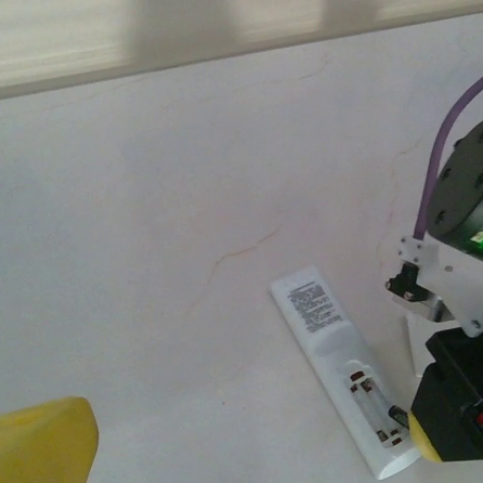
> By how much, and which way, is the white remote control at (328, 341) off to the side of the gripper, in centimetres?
right: 2.0 cm
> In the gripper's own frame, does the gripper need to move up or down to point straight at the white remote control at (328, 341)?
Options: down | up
down
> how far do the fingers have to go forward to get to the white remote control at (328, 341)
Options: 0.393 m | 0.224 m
0.224 m
